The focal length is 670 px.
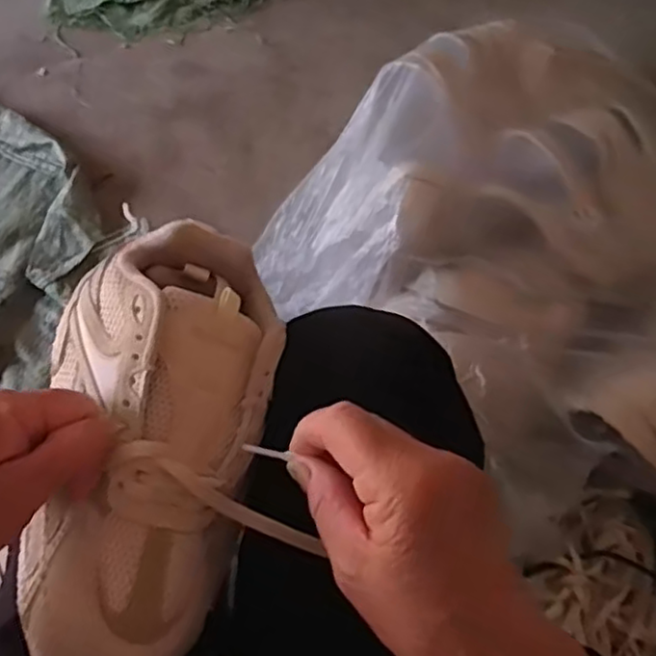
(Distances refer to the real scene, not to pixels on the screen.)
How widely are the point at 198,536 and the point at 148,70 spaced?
739mm

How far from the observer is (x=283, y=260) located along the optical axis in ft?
2.388

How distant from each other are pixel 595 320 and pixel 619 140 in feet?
0.629

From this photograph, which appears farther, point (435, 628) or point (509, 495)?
point (509, 495)

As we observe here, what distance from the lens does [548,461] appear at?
60.7 cm

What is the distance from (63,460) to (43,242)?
1.850 feet

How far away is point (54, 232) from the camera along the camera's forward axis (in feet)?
2.611

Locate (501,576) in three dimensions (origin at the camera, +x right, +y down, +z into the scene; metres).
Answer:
(0.064, 0.093, 0.277)

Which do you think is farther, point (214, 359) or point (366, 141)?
point (366, 141)

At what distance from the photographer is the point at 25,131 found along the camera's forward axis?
804 millimetres

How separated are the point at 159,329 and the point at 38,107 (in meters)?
0.674

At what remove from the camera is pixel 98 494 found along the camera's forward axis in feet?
1.114

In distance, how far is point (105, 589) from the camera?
12.94 inches

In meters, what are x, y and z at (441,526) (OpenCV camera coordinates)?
(0.040, 0.072, 0.263)

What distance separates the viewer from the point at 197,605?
0.365 m

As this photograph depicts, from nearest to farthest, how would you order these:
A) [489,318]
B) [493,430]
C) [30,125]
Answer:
[493,430] → [489,318] → [30,125]

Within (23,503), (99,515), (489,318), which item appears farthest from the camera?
(489,318)

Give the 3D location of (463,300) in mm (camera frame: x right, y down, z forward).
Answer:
(126, -29, 651)

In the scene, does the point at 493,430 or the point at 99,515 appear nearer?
the point at 99,515

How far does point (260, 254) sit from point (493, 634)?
1.720 feet

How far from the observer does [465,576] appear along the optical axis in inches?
10.47

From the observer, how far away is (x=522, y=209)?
663mm

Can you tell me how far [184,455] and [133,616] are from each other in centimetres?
7.7
